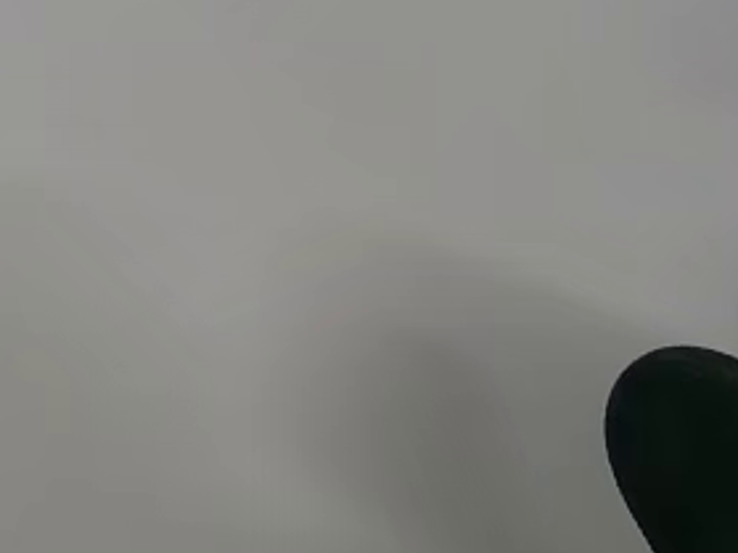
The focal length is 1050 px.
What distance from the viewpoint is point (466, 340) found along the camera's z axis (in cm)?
16.0

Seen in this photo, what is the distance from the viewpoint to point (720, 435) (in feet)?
0.290

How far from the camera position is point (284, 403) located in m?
0.160

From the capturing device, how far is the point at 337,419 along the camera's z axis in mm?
156

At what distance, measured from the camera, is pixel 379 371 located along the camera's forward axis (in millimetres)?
160

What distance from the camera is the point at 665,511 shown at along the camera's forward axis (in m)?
0.097

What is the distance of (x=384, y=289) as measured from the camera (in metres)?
0.172

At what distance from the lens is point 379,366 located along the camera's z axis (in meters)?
0.161
